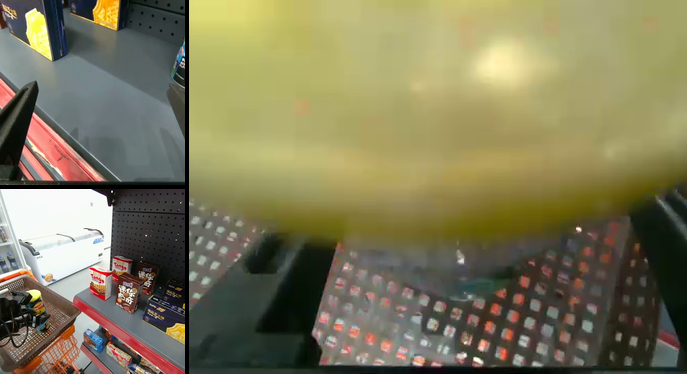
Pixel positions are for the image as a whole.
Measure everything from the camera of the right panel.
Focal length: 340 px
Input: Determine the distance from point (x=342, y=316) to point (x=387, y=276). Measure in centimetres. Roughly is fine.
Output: About 4cm
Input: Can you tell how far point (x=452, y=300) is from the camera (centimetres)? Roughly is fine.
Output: About 20cm
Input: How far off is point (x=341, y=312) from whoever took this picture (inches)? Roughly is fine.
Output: About 8in
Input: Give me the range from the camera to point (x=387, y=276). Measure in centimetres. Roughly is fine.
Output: About 21cm
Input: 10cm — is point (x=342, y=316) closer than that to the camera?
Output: No
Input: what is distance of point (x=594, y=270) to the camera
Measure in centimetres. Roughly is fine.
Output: About 19cm
